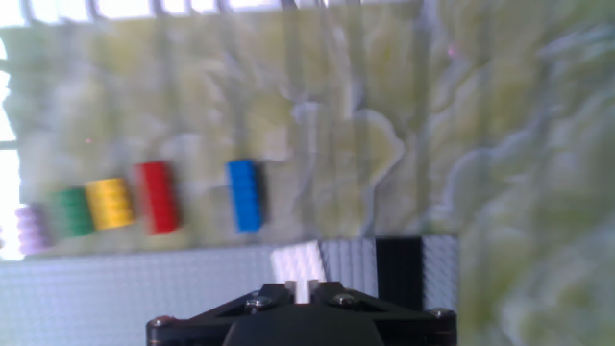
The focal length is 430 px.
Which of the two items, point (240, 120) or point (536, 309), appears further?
point (536, 309)

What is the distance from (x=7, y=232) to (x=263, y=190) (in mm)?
199

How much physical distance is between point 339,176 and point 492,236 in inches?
5.18

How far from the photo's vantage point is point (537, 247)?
0.349 m

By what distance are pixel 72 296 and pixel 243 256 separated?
137 mm

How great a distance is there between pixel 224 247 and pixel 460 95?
0.218m

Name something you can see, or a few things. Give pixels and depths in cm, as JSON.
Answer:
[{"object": "blue brick", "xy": [244, 195], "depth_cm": 33.0}]

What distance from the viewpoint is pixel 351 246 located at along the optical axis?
341mm

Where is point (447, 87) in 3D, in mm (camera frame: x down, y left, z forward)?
(-62, -105, 333)

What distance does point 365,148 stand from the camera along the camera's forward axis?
33.7cm

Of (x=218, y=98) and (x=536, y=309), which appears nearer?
(x=218, y=98)

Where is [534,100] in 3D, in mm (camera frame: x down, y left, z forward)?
(-53, -173, 336)

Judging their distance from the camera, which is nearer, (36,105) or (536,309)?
(36,105)

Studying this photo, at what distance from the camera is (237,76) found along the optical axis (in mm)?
328

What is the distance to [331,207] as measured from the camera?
1.118 ft

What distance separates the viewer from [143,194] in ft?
1.087

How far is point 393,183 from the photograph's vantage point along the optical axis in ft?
1.116

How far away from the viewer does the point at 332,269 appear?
0.342 m
